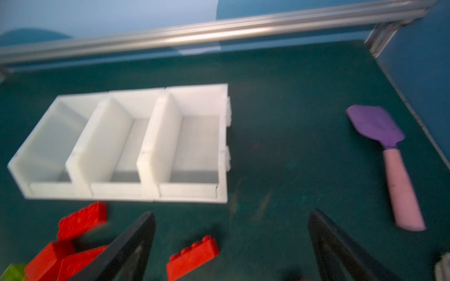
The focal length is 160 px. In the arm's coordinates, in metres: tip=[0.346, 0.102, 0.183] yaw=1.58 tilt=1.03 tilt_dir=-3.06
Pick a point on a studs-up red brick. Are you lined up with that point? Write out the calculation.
Studs-up red brick: at (202, 252)
Going straight down, the gripper lands at: (238, 228)
Offset right in the picture: about -0.050 m
Offset up in the picture: about -0.028 m
Picture right, in the arm's axes = (cos(yaw), sin(yaw)) = (cos(1.58), sin(1.58)) = (-0.009, 1.000)
Picture up, in the arm's axes = (-sin(yaw), cos(yaw)) = (-1.000, -0.009)
Move = offset right * picture right + offset up * picture up = -0.050 * (-0.009, 1.000) + (-0.028) * (-1.000, -0.009) = (0.028, -0.050) m
New position = tip + move = (0.346, 0.102) + (0.028, -0.050) = (0.374, 0.052) m
Length of the move = sqrt(0.028^2 + (-0.050)^2) = 0.057 m
Lined up (within 0.02 m)? 0.057 >= 0.02, so no
